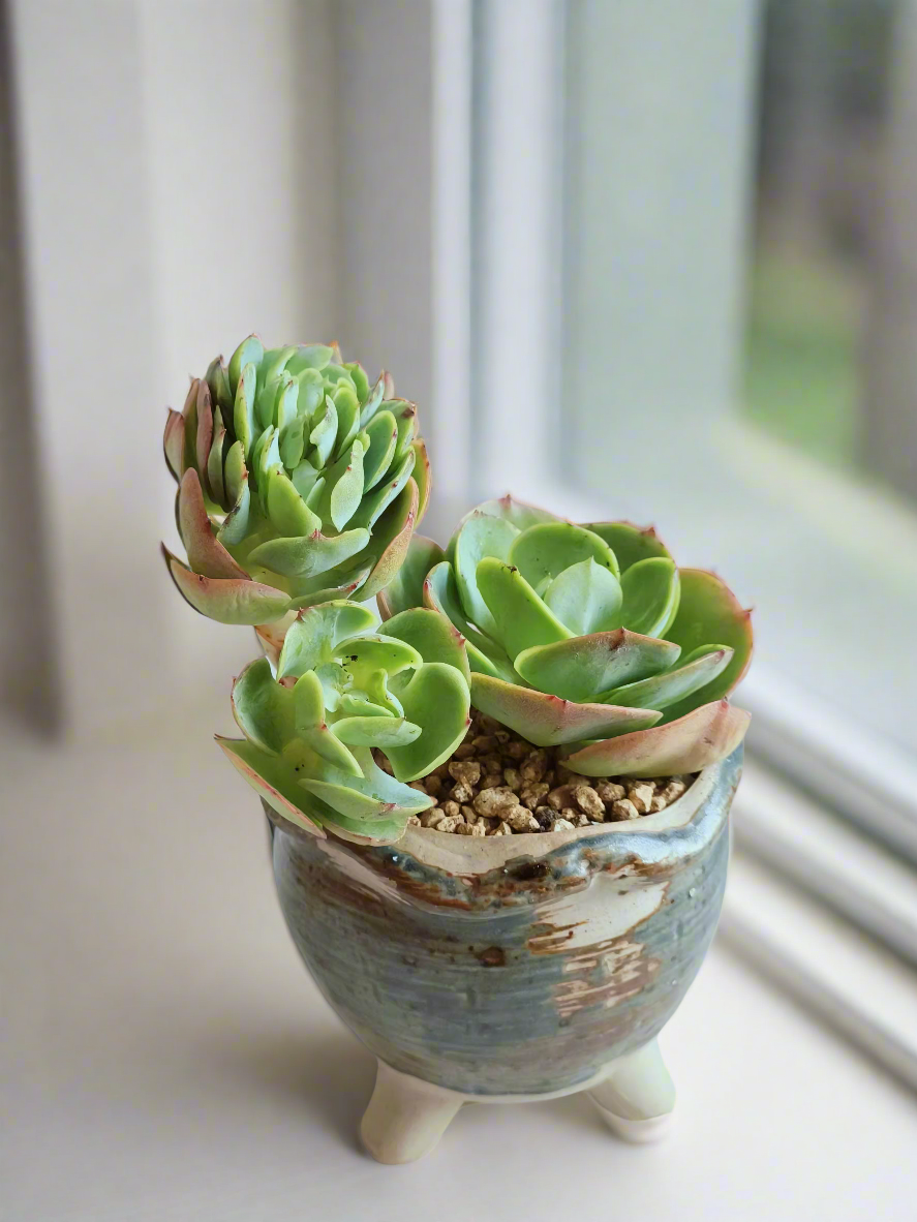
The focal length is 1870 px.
<question>Tell me how wide the potted succulent plant @ (466, 756) is.
1. 3.8 inches 2. 6.9 inches</question>
<answer>1</answer>
<question>i wonder if the white pot foot @ (406, 1116) is wider than 0.31 inches
1. No 2. Yes</question>
<answer>2</answer>
<question>longest dimension the potted succulent plant @ (466, 756)
1. 23.3 inches 2. 3.2 inches 3. 6.2 inches 4. 12.0 inches</question>
<answer>3</answer>
<question>What's the end-to-end length of the echeveria rosette @ (588, 637)?
1. 1.5 inches 2. 0.8 inches 3. 5.4 inches 4. 2.9 inches</question>
<answer>4</answer>
